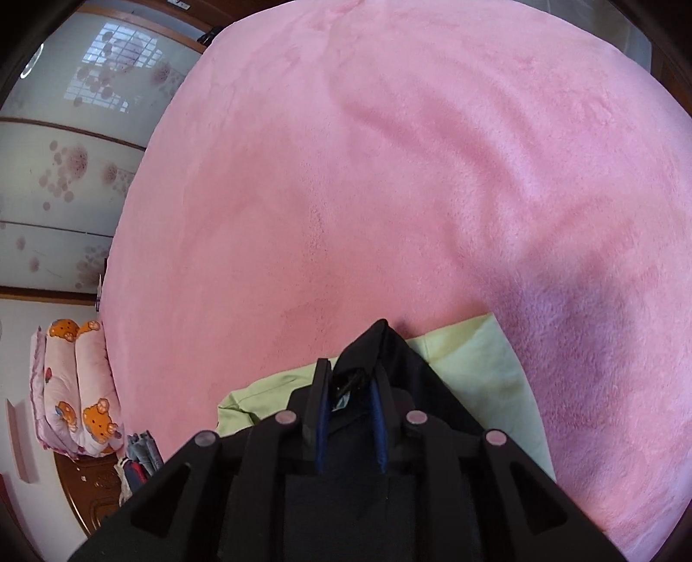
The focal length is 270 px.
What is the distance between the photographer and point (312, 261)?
18.9cm

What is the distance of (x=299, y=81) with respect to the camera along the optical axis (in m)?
0.217

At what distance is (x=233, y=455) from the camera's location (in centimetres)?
6.5

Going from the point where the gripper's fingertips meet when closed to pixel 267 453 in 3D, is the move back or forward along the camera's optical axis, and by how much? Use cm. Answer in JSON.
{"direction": "back", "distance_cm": 6.8}

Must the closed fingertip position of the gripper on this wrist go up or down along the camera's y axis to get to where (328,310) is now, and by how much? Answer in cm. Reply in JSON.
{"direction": "up", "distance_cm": 2.7}

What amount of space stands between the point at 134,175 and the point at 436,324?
1.929 m

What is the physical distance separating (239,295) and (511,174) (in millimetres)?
237

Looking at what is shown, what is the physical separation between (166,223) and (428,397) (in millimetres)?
500

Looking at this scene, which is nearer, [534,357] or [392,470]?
[392,470]

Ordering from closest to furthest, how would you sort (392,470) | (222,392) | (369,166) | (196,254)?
1. (392,470)
2. (369,166)
3. (222,392)
4. (196,254)

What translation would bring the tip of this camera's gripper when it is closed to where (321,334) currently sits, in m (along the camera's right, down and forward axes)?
(-0.019, -0.010, 0.052)

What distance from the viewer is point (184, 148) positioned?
0.403 metres

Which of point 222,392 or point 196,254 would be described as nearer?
point 222,392

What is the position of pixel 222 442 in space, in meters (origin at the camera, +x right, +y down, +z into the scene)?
(-0.040, 0.047, 0.069)

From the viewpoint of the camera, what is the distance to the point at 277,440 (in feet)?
0.220

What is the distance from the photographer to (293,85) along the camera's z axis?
0.727ft

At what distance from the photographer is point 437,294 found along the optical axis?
0.138 m

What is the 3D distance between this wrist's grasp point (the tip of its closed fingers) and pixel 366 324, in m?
0.040

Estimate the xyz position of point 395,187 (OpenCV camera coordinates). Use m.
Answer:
(0.030, -0.068, 0.155)

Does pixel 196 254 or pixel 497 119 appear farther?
pixel 196 254

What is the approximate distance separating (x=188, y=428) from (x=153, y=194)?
0.544m

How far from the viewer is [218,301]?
0.258 metres

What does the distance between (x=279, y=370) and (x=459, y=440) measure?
0.525ft

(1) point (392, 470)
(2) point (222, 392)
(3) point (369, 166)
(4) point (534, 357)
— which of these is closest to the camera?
(1) point (392, 470)

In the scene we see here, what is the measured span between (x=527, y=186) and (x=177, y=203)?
48.1 centimetres

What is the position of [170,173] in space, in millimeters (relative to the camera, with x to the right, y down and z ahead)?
(-376, -262, 428)

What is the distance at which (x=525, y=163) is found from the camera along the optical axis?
0.109 meters
